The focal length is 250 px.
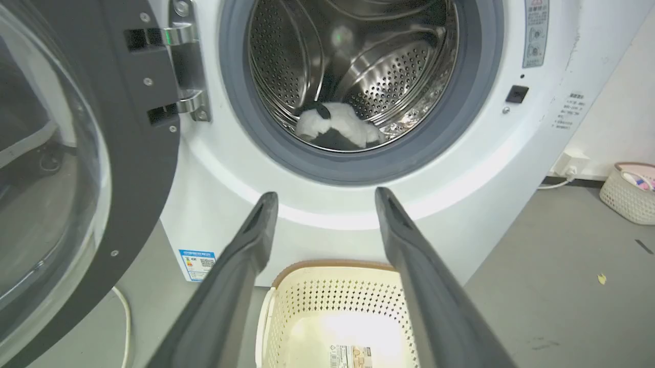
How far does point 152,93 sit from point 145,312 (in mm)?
488

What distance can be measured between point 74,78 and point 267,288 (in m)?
0.492

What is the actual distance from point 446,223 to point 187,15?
1.529ft

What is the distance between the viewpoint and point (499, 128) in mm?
341

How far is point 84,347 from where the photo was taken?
441 millimetres

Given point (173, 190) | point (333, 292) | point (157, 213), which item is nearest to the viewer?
point (157, 213)

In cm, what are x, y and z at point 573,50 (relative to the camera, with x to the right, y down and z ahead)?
(28.3, -14.4, 26.4)

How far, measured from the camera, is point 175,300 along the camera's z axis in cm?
53.0

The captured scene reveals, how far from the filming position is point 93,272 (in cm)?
25.5

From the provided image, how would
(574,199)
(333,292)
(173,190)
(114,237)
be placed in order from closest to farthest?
(114,237), (173,190), (333,292), (574,199)

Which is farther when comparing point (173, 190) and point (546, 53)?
point (173, 190)

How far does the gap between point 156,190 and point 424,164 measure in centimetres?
36.2

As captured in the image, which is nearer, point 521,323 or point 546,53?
point 546,53

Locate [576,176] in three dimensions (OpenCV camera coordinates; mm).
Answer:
(1069, -3, 1002)

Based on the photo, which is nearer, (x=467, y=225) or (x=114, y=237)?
(x=114, y=237)

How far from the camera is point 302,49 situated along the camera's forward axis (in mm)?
623

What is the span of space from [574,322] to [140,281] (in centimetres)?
102.5

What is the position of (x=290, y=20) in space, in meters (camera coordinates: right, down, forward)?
(-0.079, -0.368, 0.579)

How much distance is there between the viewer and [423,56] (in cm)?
59.3

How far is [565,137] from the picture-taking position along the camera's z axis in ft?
1.063

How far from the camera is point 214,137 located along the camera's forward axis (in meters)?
0.357

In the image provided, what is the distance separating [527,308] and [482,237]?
33.0 centimetres

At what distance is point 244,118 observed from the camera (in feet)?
1.111
